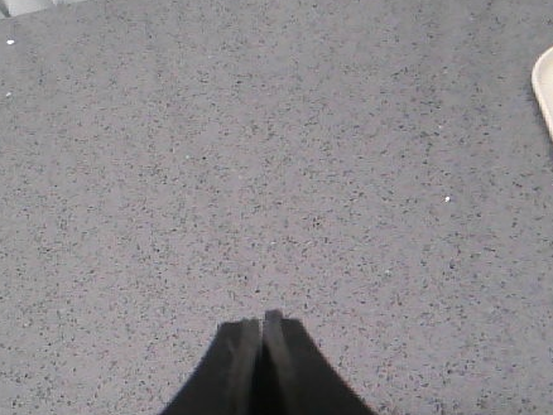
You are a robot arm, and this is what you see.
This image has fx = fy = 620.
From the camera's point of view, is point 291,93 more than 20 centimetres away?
yes
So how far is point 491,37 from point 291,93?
They're about 15.2 centimetres apart.
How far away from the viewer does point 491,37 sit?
It's roughly 46.4 centimetres from the lens.
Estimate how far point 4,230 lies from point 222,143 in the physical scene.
It's about 17.6 centimetres.
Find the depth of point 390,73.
The depth is 46.5 centimetres.
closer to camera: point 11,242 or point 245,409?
Closer: point 245,409
